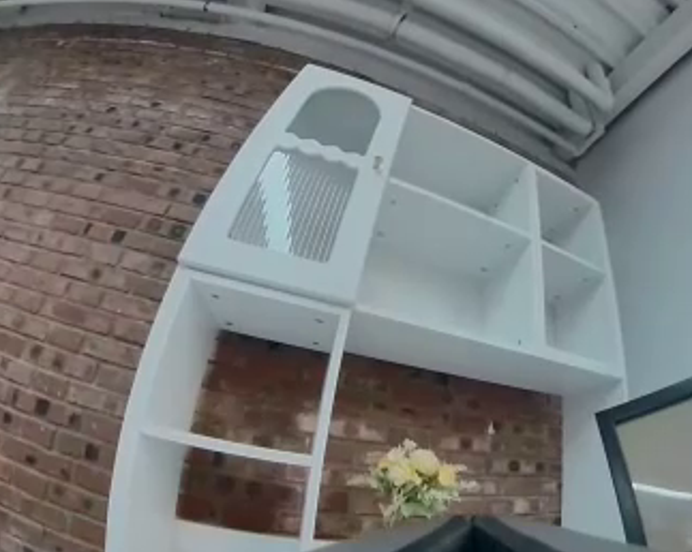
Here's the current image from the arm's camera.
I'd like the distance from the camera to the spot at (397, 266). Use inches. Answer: 34.6 inches or so.
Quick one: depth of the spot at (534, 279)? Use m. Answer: 0.657 metres or so.
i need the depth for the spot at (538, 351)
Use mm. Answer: Somewhere near 559 millimetres.
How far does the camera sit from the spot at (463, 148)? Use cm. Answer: Roughly 90.5 centimetres from the viewpoint.
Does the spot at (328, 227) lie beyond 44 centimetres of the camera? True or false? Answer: true
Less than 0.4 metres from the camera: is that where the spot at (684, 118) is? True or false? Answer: false
